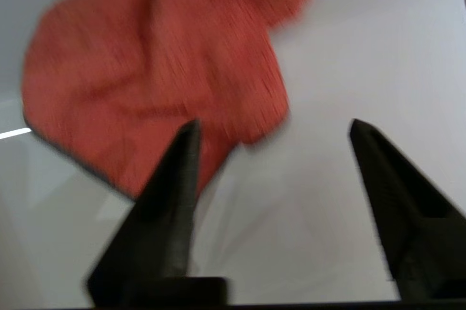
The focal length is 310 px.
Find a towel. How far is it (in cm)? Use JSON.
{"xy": [155, 72], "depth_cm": 15.0}
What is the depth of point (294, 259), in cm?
21.5
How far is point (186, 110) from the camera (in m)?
0.168
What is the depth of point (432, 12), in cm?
23.7
